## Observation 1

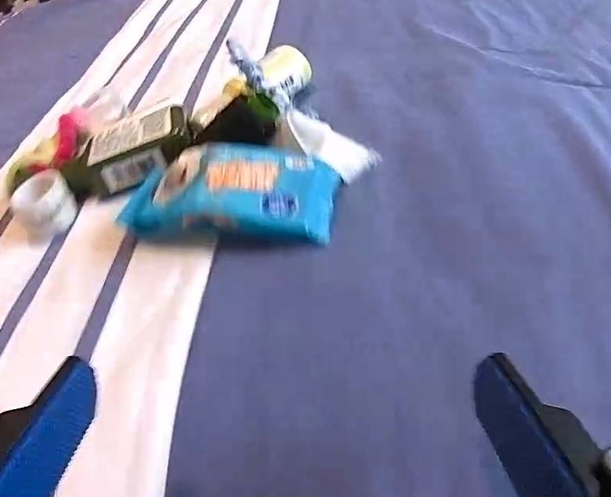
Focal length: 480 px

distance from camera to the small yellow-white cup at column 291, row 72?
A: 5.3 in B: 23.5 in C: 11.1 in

C: 11.1 in

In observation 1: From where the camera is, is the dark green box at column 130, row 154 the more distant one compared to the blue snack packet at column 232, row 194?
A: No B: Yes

B: Yes

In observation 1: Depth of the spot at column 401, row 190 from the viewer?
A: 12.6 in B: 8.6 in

B: 8.6 in

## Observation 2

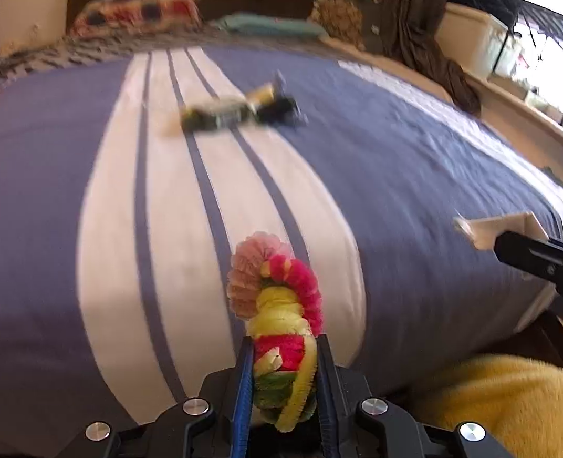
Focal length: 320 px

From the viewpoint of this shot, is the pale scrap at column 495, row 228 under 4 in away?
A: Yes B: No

B: No

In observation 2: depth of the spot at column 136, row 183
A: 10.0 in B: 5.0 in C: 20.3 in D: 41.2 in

A: 10.0 in

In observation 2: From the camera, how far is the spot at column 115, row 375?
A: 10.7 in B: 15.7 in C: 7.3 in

C: 7.3 in

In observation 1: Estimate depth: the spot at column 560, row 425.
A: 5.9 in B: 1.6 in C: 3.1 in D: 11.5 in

C: 3.1 in

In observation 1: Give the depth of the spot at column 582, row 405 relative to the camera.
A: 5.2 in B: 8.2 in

A: 5.2 in

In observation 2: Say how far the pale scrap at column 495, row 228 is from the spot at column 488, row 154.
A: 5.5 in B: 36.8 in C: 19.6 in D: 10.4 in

C: 19.6 in

